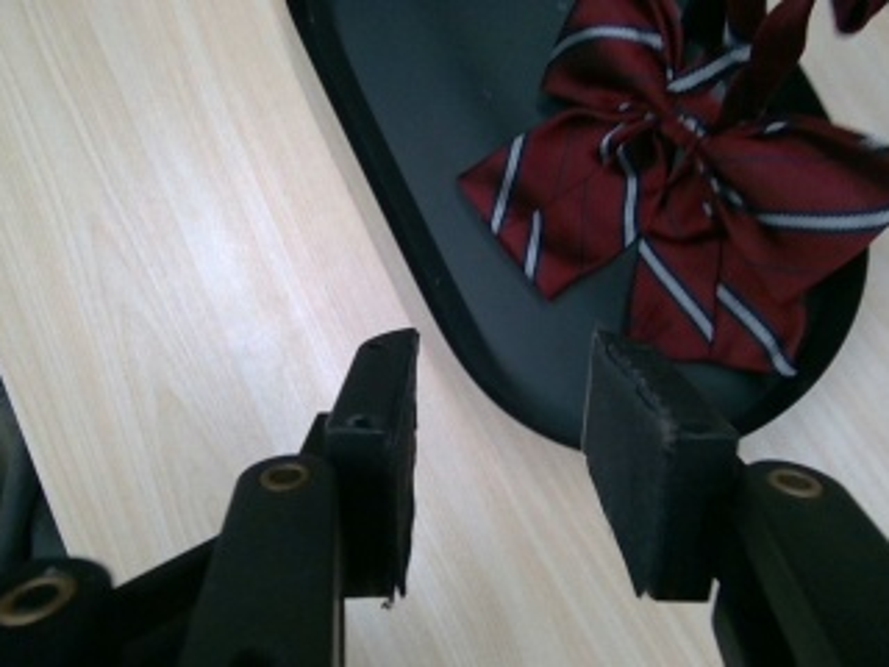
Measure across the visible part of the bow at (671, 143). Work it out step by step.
Physical size ≈ 12.6 cm
Endpoints: (550, 63), (847, 259)
Size in pixels = sqrt((847 - 550)^2 + (259 - 63)^2) = 356 px
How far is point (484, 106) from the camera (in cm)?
25.3
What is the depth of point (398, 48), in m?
0.26
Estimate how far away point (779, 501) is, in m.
0.06
